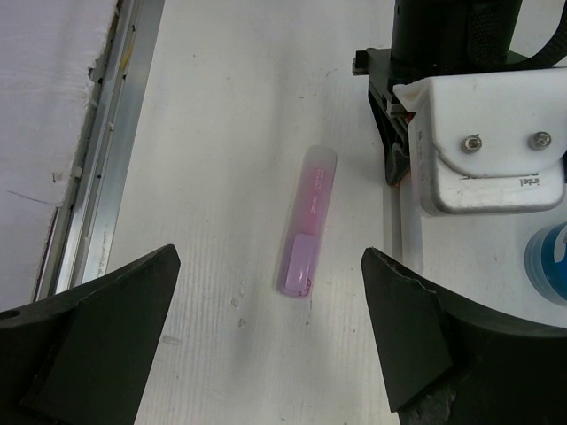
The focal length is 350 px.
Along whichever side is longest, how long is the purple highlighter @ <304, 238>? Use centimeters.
About 12.3 cm.
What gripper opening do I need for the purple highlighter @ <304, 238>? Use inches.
About 1.0 in.
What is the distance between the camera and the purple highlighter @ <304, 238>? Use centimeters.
About 25.3 cm.
